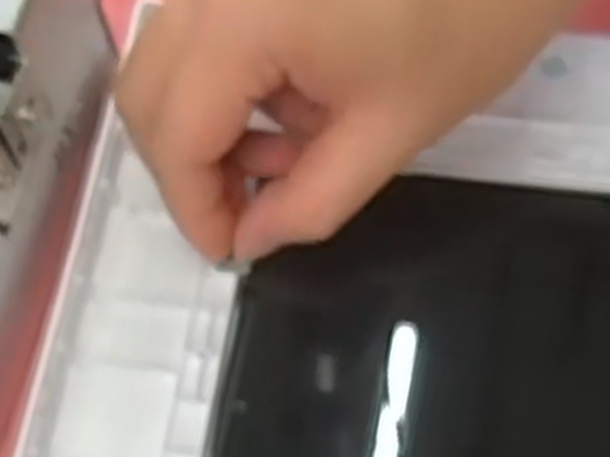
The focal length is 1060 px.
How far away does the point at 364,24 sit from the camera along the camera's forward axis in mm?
243

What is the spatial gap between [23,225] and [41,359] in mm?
36

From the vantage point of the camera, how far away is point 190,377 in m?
0.283

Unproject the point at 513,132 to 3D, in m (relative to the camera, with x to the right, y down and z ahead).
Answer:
(0.060, -0.028, 0.312)

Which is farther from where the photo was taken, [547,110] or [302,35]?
[547,110]

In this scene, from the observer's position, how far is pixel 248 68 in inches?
9.66

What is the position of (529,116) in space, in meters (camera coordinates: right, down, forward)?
(0.065, -0.033, 0.314)

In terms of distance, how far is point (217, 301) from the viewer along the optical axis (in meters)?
0.291

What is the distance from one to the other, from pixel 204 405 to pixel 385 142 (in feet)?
0.274

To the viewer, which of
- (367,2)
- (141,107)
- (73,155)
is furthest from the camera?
(73,155)

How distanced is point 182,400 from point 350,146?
80mm

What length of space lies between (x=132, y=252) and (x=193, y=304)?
25 millimetres

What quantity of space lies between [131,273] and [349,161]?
0.073 m

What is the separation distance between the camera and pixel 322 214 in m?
0.273

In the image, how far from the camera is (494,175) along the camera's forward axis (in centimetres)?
30.6

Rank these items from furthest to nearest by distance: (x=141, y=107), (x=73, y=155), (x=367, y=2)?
(x=73, y=155) > (x=141, y=107) > (x=367, y=2)

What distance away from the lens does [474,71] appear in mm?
254

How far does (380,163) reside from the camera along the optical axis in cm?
26.7

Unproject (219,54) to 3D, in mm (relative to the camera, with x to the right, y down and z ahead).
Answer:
(-19, -40, 243)

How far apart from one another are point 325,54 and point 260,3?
0.062 ft

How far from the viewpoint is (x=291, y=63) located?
24.6cm

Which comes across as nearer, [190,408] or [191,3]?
[191,3]

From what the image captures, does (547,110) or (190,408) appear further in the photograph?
(547,110)
